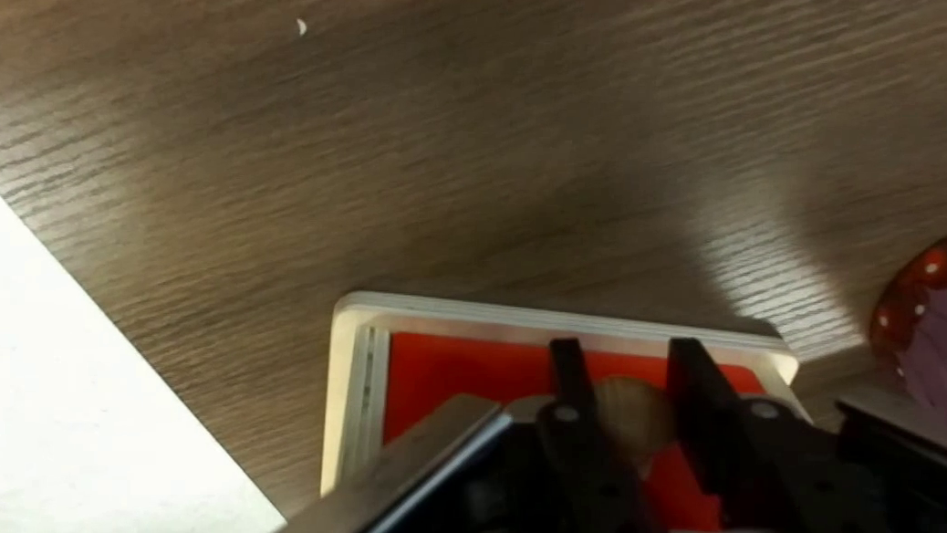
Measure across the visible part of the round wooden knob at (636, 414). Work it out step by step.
Real span ≈ 2.0 cm
Edge pixels: (616, 378), (658, 451)
Apparent span = √((658 - 616)² + (451 - 378)²) = 84 px
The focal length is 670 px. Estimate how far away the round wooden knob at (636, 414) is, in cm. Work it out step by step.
Distance from the camera = focal length × real span / apparent span = 670 × 2.0 / 84 = 16.0 cm
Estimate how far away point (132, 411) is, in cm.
116.9
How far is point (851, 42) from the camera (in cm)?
16.6
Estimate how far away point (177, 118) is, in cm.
16.6
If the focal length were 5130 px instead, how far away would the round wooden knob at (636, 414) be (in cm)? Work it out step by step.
Distance from the camera = focal length × real span / apparent span = 5130 × 2.0 / 84 = 122.1 cm
